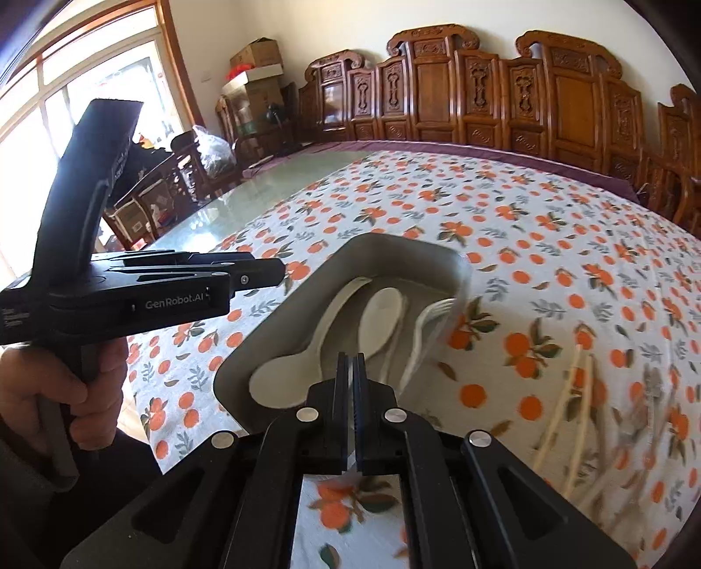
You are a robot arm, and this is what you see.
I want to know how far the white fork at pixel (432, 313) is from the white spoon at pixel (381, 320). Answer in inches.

1.7 in

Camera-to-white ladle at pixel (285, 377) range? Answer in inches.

8.0 in

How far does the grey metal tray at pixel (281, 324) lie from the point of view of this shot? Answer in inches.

8.6 in

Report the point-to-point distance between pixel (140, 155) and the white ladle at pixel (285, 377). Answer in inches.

72.1 in

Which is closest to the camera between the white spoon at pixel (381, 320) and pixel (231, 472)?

Pixel (231, 472)

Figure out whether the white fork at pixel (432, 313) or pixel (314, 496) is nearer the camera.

Pixel (314, 496)

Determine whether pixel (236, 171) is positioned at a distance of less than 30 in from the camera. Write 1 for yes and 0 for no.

0

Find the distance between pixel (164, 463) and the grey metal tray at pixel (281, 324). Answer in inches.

7.2 in

